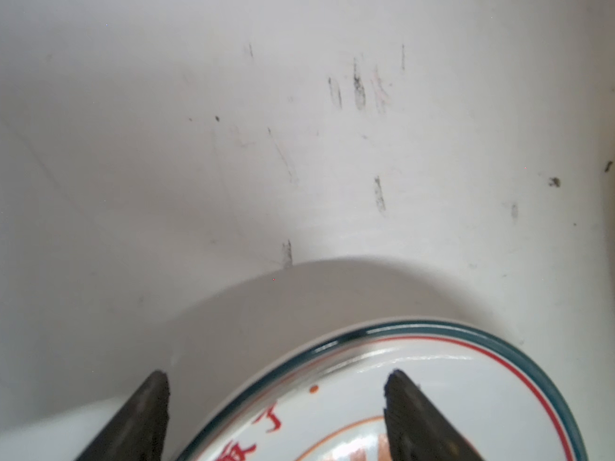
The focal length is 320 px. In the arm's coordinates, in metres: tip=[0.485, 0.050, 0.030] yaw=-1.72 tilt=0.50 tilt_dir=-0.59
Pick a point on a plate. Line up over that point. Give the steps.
Plate: at (296, 437)
Where the gripper would land: (268, 373)
Error right in the picture ≈ 0.009 m
Error up in the picture ≈ -0.021 m
Picture right, in the arm's axes = (cos(yaw), sin(yaw)) = (cos(-1.72), sin(-1.72)) = (-0.149, -0.989)
Picture up, in the arm's axes = (-sin(yaw), cos(yaw)) = (0.989, -0.149)
Move = error right * picture right + error up * picture up = 0.009 * (-0.149, -0.989) + (-0.021) * (0.989, -0.149) = (-0.022, -0.006) m
Goal = tip + move = (0.485, 0.050) + (-0.022, -0.006) = (0.463, 0.044) m
Distance to move = sqrt((-0.022)^2 + (-0.006)^2) = 0.023 m
Lined up before moving (within 0.02 m)? 0.023 >= 0.02, so no
